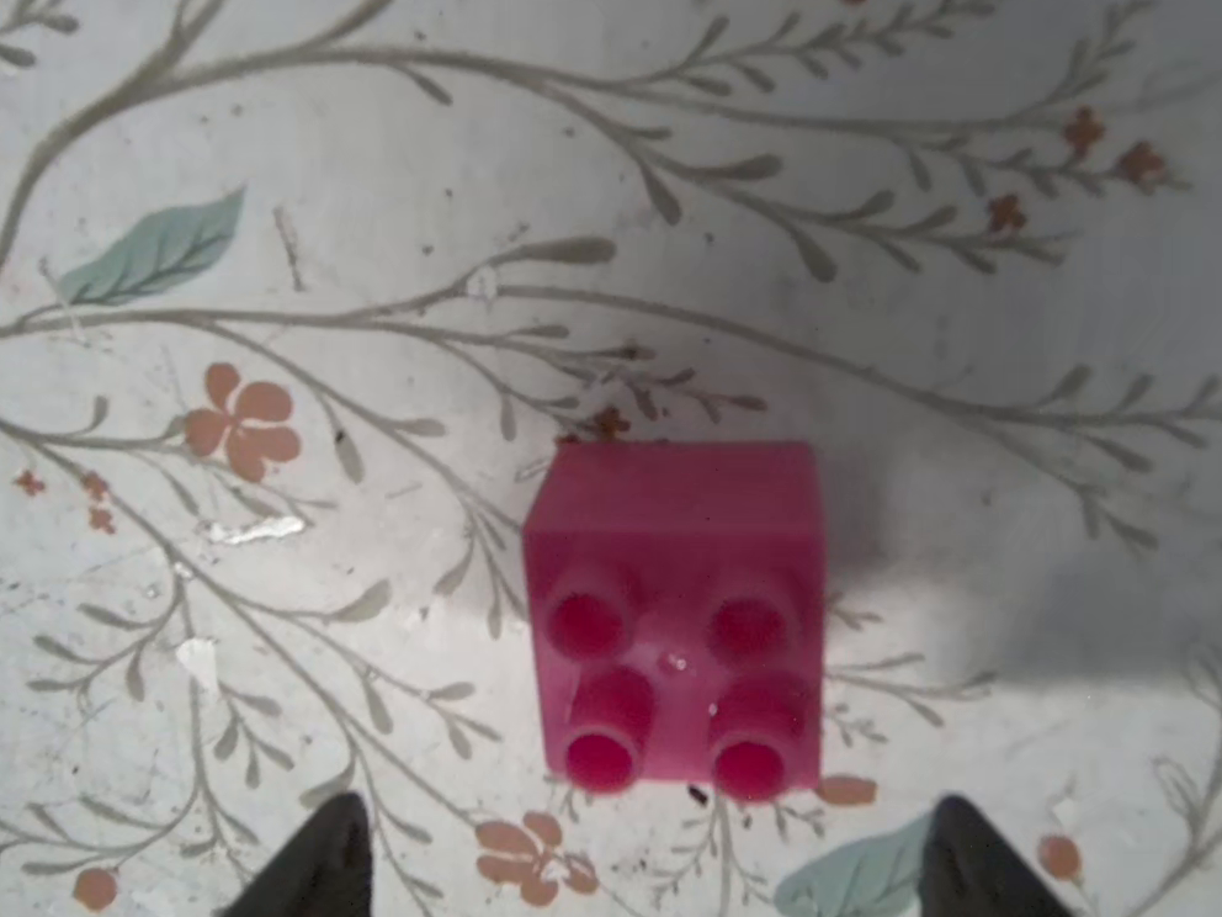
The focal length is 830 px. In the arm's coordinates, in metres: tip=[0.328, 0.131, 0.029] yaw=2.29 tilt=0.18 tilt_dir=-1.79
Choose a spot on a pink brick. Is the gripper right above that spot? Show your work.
Pink brick: at (678, 566)
Where the gripper would land: (677, 705)
Offset right in the image ≈ 0.002 m
Offset up in the image ≈ 0.034 m
Image right, in the arm's axes = (cos(yaw), sin(yaw)) = (cos(2.29), sin(2.29)) = (-0.659, 0.752)
Image up, in the arm's axes = (-sin(yaw), cos(yaw)) = (-0.752, -0.659)
Move = offset right × image right + offset up × image up = 0.002 × (-0.659, 0.752) + 0.034 × (-0.752, -0.659) = (-0.027, -0.021) m
Target = tip + move = (0.328, 0.131) + (-0.027, -0.021) = (0.301, 0.110) m
Length of the move = √((-0.027)² + (-0.021)²) = 0.034 m
Lined up (within 0.02 m)? 0.034 ≥ 0.02, so no
